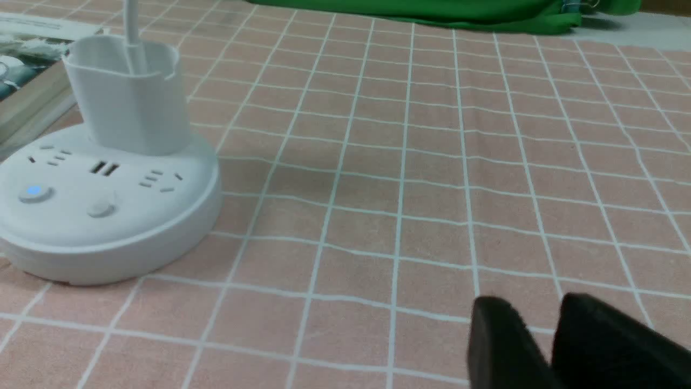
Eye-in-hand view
**Where in the image do you see the lit button, and how far from the camera (in centimetres)?**
<34, 191>, 27 cm

